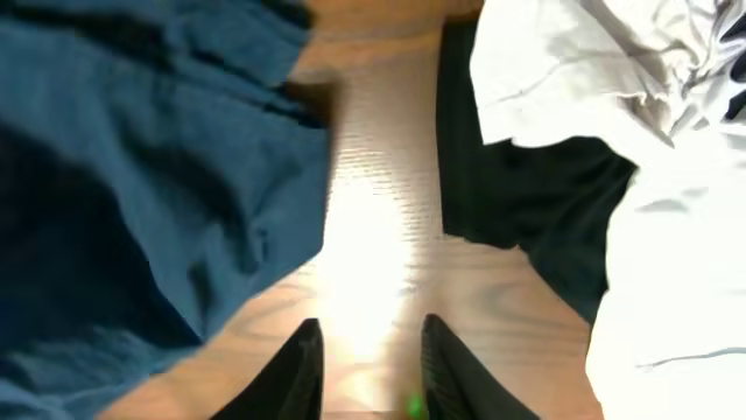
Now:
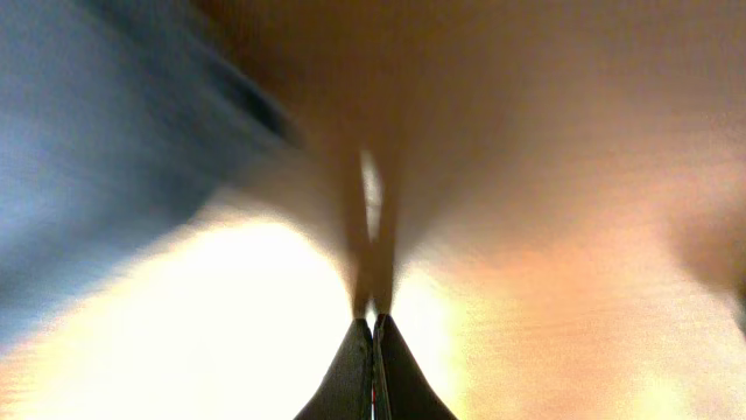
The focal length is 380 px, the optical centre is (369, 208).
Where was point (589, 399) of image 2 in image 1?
[422, 280]
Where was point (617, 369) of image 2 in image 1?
[424, 258]
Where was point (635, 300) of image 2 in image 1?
[411, 218]
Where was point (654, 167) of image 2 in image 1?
[391, 167]
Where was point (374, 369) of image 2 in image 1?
on the gripper
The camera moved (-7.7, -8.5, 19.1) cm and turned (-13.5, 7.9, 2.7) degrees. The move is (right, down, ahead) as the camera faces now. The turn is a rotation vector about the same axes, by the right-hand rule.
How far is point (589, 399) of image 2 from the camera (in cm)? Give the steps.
Match in image 1: (422, 280)
Lens distortion: small
Without the rotation = (422, 280) rotated by (13.5, -7.9, -2.7) degrees = (370, 188)
Disparity in x = 370 - 589 = -219 px
Pixels from centre = 370 - 369 = 1 px
Depth = (focal length * move right - pixels from centre * move ahead) / disparity = (380 * (-7.7) - 1 * 19.1) / (-219) = (-2926 - 19.1) / (-219) = -2945.1 / (-219) = 13.4 cm
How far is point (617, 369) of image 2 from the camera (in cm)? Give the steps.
Match in image 1: (424, 258)
Lens distortion: small
Without the rotation = (424, 258) rotated by (13.5, -7.9, -2.7) degrees = (371, 166)
Disparity in x = 371 - 617 = -246 px
Pixels from centre = 371 - 369 = 2 px
Depth = (focal length * move right - pixels from centre * move ahead) / disparity = (380 * (-7.7) - 2 * 19.1) / (-246) = (-2926 - 38.2) / (-246) = -2964.2 / (-246) = 12.0 cm
